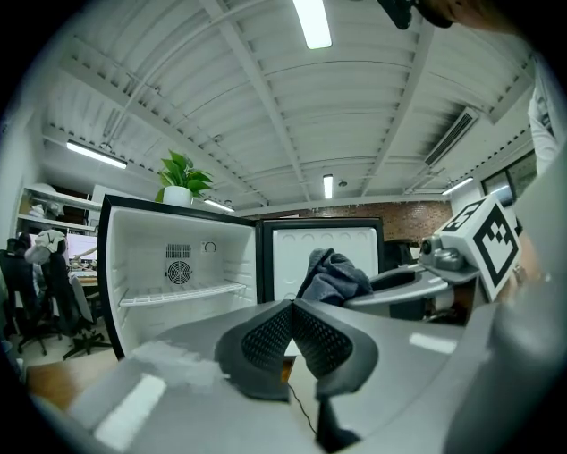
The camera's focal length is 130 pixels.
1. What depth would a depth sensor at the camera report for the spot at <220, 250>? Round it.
about 0.5 m
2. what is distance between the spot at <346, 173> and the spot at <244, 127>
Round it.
about 2.4 m
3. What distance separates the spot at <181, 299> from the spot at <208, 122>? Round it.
about 2.3 m
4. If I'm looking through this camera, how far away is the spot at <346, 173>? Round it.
about 3.0 m
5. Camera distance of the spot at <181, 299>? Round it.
about 0.3 m
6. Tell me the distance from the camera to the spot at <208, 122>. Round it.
about 1.6 m
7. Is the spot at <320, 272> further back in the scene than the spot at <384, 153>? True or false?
false
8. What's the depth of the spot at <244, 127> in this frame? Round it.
about 1.8 m
